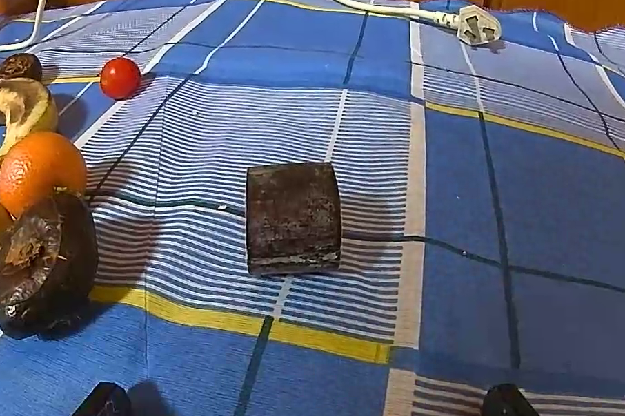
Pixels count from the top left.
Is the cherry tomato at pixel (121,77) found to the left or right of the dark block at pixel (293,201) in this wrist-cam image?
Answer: Left.
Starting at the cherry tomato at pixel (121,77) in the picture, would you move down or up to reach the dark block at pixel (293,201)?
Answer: Down.
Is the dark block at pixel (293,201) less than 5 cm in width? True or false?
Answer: True.
